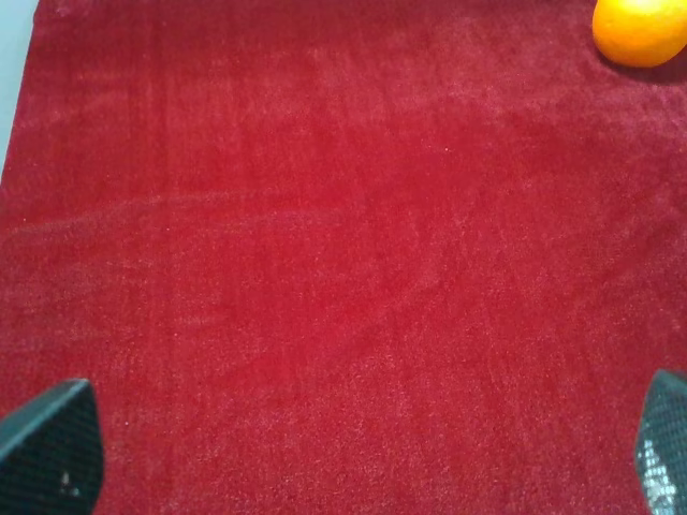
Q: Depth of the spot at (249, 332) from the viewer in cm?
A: 40 cm
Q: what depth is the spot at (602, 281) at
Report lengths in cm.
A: 42 cm
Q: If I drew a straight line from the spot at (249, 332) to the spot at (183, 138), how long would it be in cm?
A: 17 cm
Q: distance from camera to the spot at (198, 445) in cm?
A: 37 cm
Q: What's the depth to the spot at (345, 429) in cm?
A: 37 cm
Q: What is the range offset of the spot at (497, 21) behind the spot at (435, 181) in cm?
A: 10 cm
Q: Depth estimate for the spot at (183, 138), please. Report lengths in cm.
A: 49 cm
